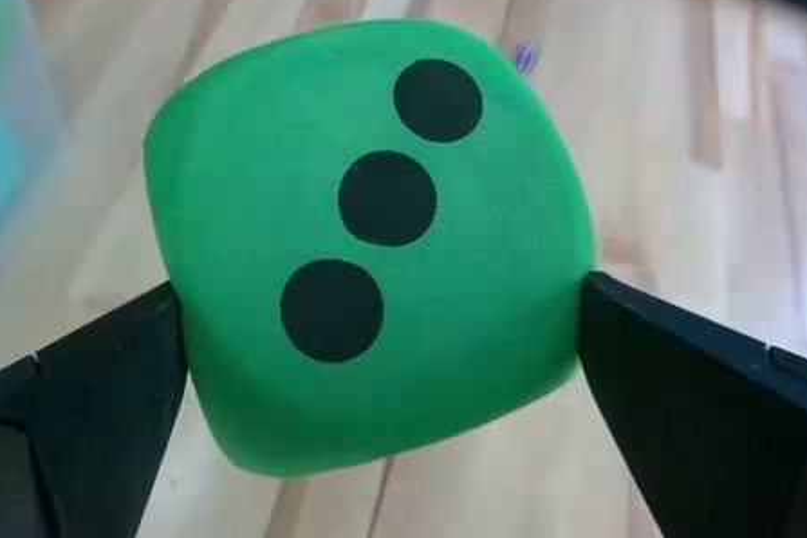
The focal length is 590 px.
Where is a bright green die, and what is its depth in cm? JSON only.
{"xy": [371, 241], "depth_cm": 10.1}
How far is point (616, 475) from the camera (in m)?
0.290
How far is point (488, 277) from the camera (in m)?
0.102
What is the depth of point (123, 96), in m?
0.349
